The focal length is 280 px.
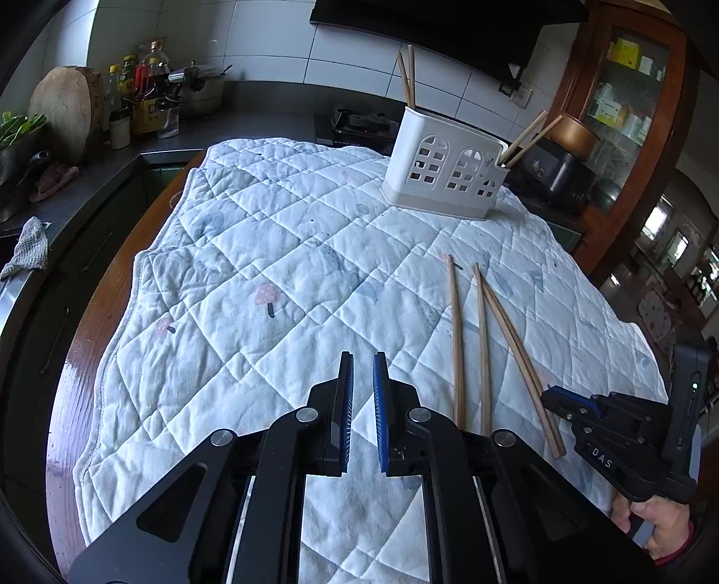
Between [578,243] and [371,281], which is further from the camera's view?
[578,243]

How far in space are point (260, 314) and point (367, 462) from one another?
13.4cm

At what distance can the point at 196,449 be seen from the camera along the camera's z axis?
5.8 cm

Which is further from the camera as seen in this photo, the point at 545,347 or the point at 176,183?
the point at 176,183

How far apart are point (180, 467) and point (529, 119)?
1581 millimetres

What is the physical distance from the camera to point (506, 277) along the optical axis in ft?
1.093

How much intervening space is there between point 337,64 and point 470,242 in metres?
0.910

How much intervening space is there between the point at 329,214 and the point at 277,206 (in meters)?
0.066

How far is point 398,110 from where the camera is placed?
93.5cm

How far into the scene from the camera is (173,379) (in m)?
0.149

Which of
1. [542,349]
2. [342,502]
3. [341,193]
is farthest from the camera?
[341,193]

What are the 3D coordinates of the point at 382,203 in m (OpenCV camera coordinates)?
(0.029, -0.126, 0.388)

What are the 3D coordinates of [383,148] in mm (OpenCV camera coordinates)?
(58, -390, 689)

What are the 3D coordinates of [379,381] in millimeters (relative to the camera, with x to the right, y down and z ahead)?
(6, 34, 99)

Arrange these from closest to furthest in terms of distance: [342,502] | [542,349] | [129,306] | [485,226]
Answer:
1. [342,502]
2. [129,306]
3. [542,349]
4. [485,226]

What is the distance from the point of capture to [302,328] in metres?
0.207

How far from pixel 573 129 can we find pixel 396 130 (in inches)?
28.31

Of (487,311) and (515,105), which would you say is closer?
(487,311)

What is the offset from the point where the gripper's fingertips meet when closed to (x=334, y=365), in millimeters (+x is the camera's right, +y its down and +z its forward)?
(-20, 18, 60)

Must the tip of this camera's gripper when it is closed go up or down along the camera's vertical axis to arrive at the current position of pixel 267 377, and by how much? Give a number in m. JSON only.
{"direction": "down", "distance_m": 0.023}

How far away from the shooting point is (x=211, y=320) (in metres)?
0.191

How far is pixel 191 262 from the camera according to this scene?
0.730 ft

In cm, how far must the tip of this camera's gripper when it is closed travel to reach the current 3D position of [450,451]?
7.2

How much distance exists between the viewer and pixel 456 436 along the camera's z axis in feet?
0.224

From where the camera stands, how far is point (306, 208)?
0.331 m

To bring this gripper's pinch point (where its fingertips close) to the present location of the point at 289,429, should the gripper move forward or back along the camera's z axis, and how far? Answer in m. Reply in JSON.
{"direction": "back", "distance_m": 0.059}

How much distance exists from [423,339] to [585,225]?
1190mm
